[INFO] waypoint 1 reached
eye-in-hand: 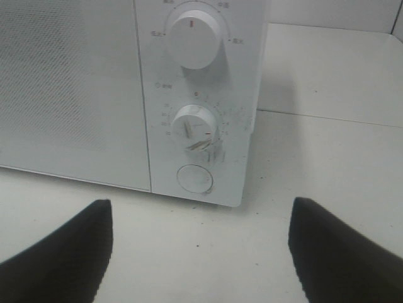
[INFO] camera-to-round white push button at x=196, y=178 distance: 30.6cm.
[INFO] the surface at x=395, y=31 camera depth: 94.7cm.
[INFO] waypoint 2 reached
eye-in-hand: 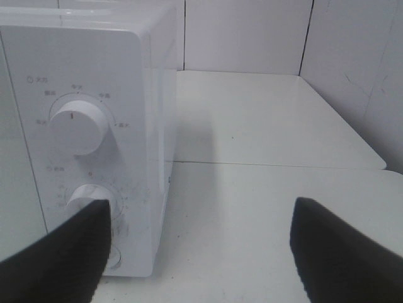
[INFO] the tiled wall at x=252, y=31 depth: 102.4cm.
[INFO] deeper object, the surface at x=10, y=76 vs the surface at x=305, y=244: The surface at x=10, y=76.
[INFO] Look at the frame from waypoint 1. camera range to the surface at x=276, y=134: 47.5cm.
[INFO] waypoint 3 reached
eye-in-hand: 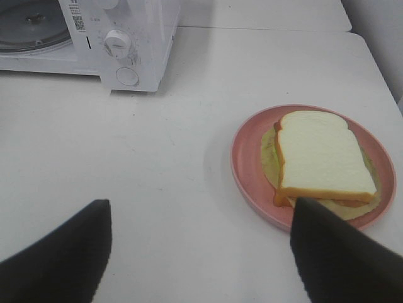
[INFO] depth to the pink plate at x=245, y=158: 44.3cm.
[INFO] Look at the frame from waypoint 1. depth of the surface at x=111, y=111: 28.6cm.
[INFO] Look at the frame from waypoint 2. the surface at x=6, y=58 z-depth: 21.9cm.
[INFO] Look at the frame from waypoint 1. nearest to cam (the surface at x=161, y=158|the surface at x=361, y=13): The surface at x=161, y=158.
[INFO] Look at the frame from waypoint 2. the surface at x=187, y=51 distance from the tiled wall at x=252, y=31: 22.0cm.
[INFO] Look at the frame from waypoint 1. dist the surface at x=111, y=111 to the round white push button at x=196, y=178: 10.1cm.
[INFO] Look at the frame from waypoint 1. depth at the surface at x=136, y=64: 25.4cm.
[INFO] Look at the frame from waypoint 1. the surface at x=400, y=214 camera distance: 34.2cm.
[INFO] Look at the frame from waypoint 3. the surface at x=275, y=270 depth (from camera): 34.9cm.
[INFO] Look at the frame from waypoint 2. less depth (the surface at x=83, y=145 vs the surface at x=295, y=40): The surface at x=83, y=145.
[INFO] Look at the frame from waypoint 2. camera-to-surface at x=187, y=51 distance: 104.2cm.
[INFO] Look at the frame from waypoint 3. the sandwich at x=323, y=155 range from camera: 39.1cm.
